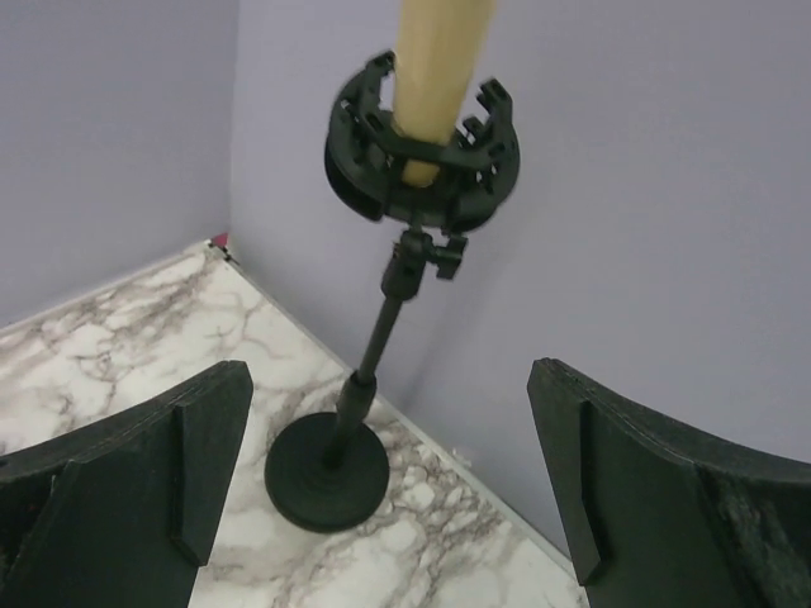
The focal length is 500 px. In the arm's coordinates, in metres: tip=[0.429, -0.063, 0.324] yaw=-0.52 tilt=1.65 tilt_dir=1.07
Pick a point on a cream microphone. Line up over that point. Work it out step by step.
Cream microphone: pixel (444, 32)
Going straight down, the gripper lands: below the picture
Offset right in the picture ≈ 0.004 m
Offset up in the picture ≈ 0.106 m
Picture right, in the arm's axes = (cos(yaw), sin(yaw)) = (cos(-0.52), sin(-0.52)) = (0.868, -0.497)
Picture up, in the arm's axes = (-sin(yaw), cos(yaw)) = (0.497, 0.868)
Move = offset right × picture right + offset up × picture up = 0.004 × (0.868, -0.497) + 0.106 × (0.497, 0.868) = (0.056, 0.090) m
New position = tip + move = (0.429, -0.063) + (0.056, 0.090) = (0.485, 0.027) m
Length of the move = √(0.056² + 0.090²) = 0.106 m
Lined up before moving (within 0.02 m)? 0.106 ≥ 0.02, so no
